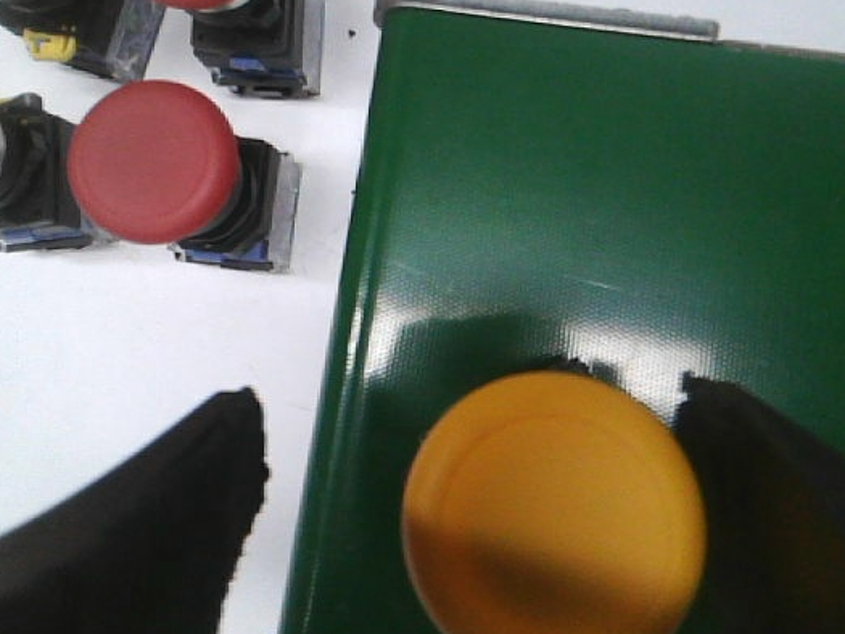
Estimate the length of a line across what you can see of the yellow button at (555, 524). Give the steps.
Physical span ~ 3.9 cm
Endpoints: (403, 524), (704, 524)
Span in the image = 704 - 403 = 301 px
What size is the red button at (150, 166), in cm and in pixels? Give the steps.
Physical span ~ 3.7 cm
Endpoints: (96, 221), (213, 104)
Span in the image = sqrt((213 - 96)**2 + (221 - 104)**2) = 165 px
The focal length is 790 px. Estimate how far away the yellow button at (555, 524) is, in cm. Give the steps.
Distance from the camera = focal length * physical span / span in the image = 790 * 3.9 / 301 = 10.2 cm
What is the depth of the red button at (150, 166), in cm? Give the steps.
Distance from the camera = focal length * physical span / span in the image = 790 * 3.7 / 165 = 17.7 cm
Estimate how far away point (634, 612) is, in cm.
10.0
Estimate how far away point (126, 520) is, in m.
0.076
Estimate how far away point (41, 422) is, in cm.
25.1
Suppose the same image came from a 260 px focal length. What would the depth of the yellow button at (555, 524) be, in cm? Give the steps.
Distance from the camera = focal length * physical span / span in the image = 260 * 3.9 / 301 = 3.4 cm
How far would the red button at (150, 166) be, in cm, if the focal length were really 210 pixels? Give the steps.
Distance from the camera = focal length * physical span / span in the image = 210 * 3.7 / 165 = 4.7 cm
